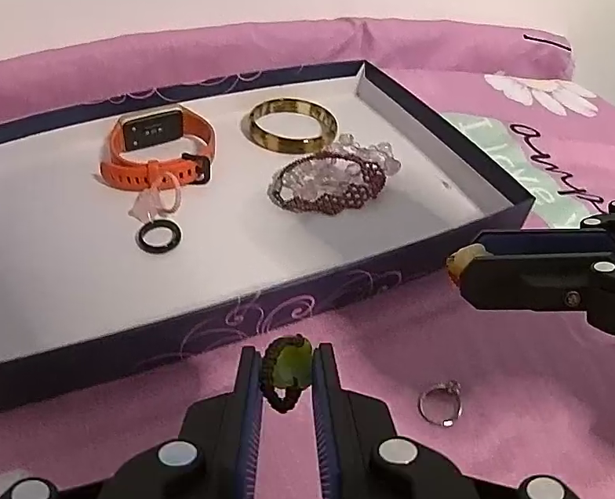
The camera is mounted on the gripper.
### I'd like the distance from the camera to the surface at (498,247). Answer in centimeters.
16.4

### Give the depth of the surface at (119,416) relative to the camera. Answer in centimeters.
17.1

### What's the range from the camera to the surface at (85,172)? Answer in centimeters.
27.0

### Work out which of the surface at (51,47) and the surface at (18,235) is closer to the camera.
surface at (18,235)

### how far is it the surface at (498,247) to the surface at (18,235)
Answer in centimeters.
23.1

